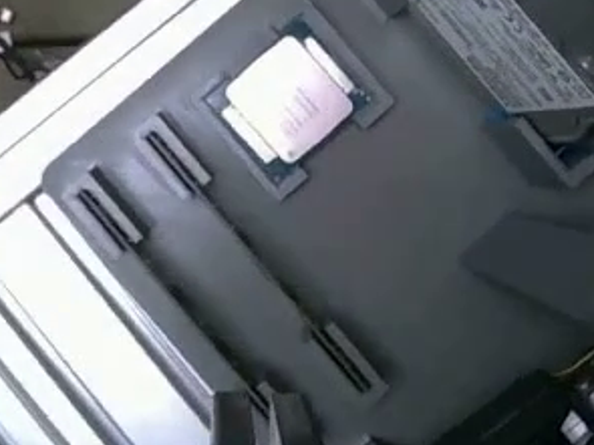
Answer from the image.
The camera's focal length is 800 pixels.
1. Please identify which of the grey tray at (x=443, y=230) and the blue caddy at (x=564, y=19) is nearest the camera.
[A] the grey tray
[B] the blue caddy
[B] the blue caddy
2. Quick check: the loose CPU at (x=290, y=105) wider than 3.2 inches?
[A] Yes
[B] No
[B] No
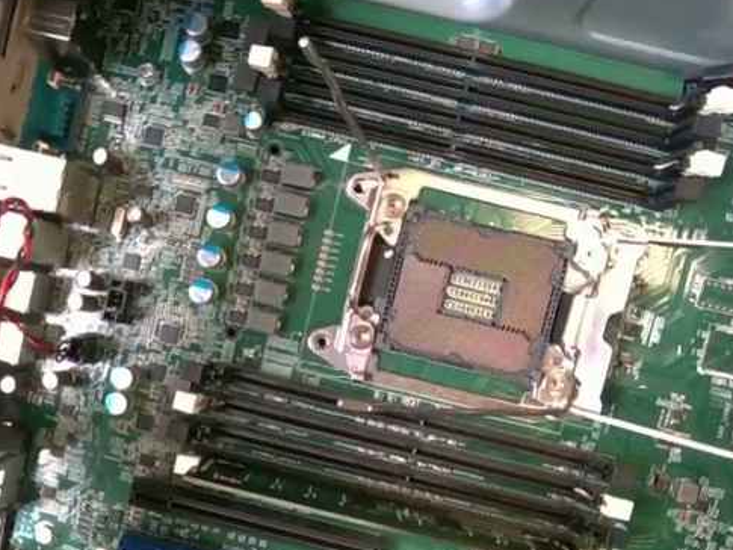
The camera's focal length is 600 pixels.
3. Quick check: the bare CPU socket at (x=476, y=299) wider than 6 inches?
[A] No
[B] Yes
[A] No
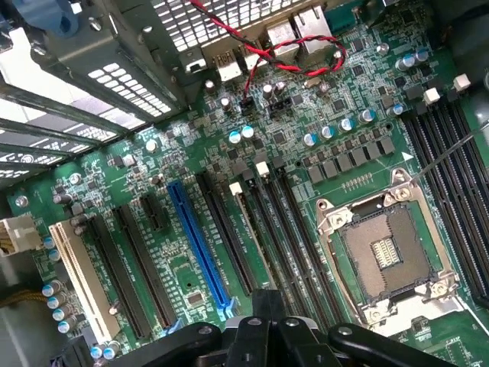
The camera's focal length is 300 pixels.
4. Quick check: the empty CPU socket at (x=386, y=256) wider than 4 inches?
[A] No
[B] Yes
[A] No
